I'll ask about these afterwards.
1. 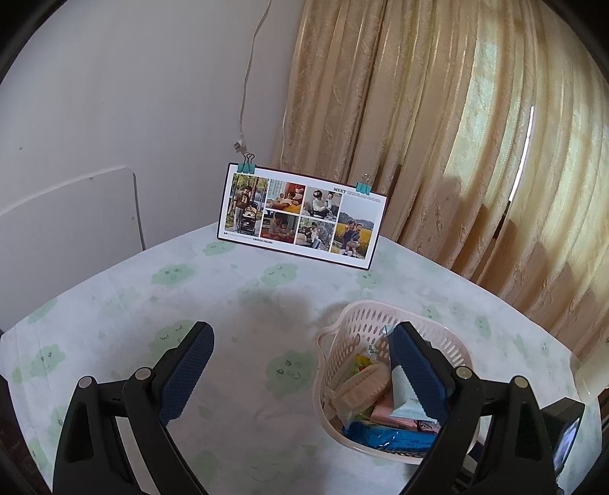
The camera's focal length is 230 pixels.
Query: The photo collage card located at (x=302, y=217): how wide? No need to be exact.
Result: Approx. 6 in.
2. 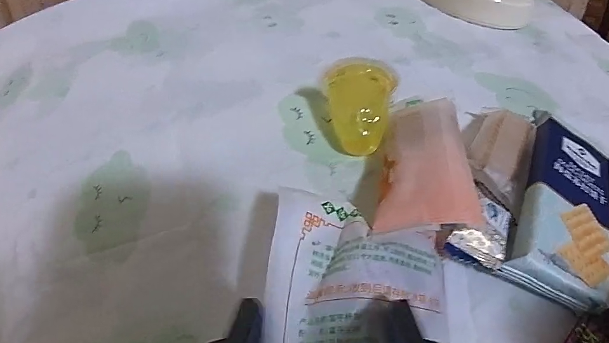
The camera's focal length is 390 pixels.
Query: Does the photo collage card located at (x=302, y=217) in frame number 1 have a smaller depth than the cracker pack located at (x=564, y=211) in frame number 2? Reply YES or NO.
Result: NO.
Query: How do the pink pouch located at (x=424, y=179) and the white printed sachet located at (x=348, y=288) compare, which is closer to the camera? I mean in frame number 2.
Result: The white printed sachet.
